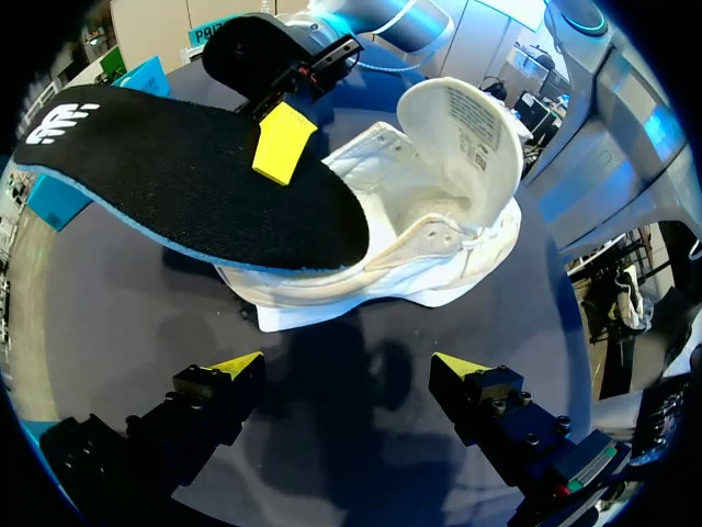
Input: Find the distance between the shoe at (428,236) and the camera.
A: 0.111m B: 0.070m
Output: A
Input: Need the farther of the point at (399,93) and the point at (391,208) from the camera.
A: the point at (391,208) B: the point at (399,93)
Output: B
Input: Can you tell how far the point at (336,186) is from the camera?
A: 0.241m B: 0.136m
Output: B
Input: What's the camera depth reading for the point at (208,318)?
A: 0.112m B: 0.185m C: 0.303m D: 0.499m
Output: B
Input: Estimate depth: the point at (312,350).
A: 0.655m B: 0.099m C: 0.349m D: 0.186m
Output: D
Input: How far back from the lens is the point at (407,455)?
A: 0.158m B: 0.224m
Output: A
